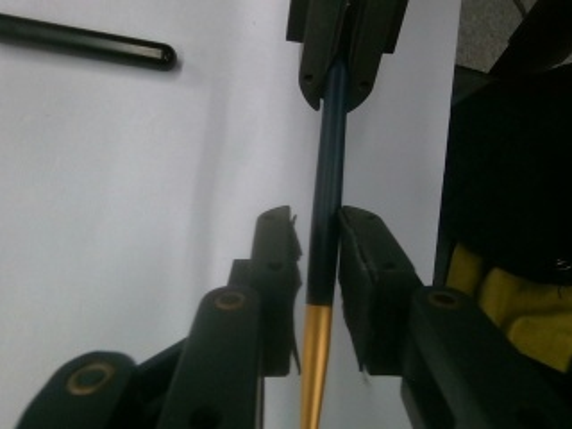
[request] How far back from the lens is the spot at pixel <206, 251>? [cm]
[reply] 16.4 cm
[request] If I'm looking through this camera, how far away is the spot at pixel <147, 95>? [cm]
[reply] 17.2 cm
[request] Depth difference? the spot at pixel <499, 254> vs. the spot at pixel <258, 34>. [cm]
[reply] 6.2 cm
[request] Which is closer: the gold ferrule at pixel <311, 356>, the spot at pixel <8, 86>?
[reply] the gold ferrule at pixel <311, 356>
